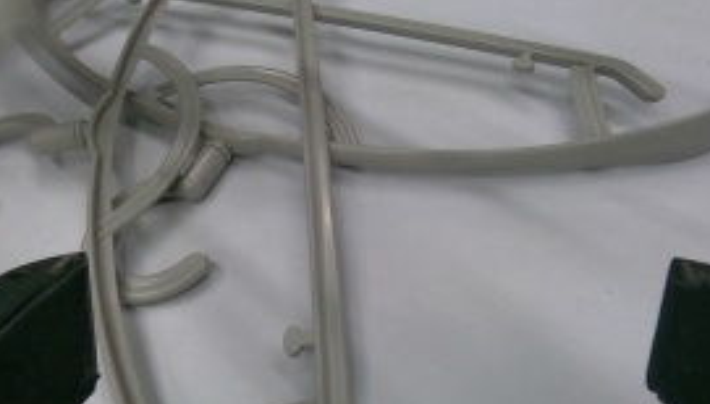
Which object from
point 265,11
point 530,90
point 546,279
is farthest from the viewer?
point 265,11

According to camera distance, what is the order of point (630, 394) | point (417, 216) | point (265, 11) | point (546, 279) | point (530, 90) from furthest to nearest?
1. point (265, 11)
2. point (530, 90)
3. point (417, 216)
4. point (546, 279)
5. point (630, 394)

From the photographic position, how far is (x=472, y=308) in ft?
0.681

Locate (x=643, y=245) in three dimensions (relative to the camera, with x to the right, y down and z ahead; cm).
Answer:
(10.9, 1.7, 22.4)

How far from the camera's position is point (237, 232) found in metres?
0.236

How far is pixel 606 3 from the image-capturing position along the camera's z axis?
343 mm

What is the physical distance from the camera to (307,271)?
22.2cm

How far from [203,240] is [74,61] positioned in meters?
0.163

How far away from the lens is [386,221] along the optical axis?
0.779 ft

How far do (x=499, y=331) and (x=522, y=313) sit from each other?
0.012 meters

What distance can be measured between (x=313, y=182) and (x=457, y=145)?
70 millimetres

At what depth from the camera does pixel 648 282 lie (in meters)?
0.213

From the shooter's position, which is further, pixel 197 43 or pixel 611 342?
pixel 197 43

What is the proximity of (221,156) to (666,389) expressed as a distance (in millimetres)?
204

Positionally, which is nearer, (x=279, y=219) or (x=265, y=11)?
(x=279, y=219)

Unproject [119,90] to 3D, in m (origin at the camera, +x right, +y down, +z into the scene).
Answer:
(-0.116, -0.055, 0.274)

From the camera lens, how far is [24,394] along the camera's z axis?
66 millimetres

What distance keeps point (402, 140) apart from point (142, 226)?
124mm

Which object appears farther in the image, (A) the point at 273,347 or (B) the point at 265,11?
(B) the point at 265,11

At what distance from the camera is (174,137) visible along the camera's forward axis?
0.918 feet

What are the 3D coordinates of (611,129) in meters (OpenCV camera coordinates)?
(0.117, -0.033, 0.270)

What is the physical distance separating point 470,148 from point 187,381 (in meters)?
0.158

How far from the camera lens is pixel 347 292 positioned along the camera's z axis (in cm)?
21.4
